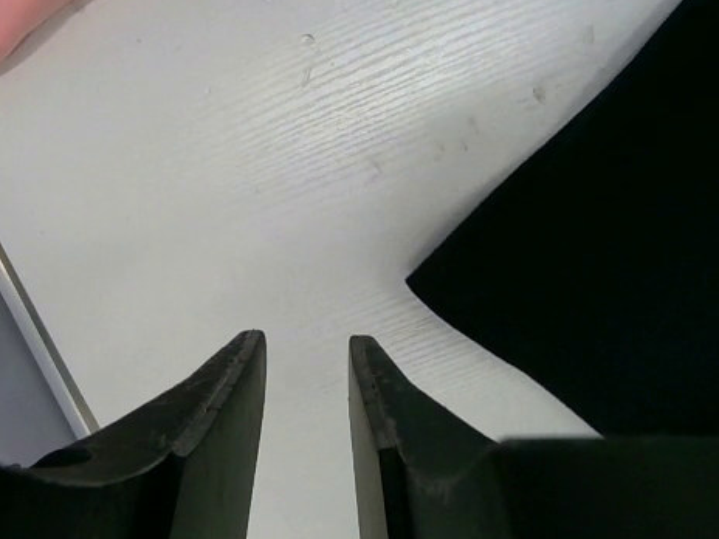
The spot at x=285, y=92 lies at roughly 27.5 cm from the camera.
The distance from the camera to the spot at x=634, y=129 is 25.7 cm.
The vector from the spot at x=634, y=129 to the spot at x=99, y=5 has a length of 24.4 cm.
The camera sees the spot at x=208, y=5 at a depth of 27.0 cm.
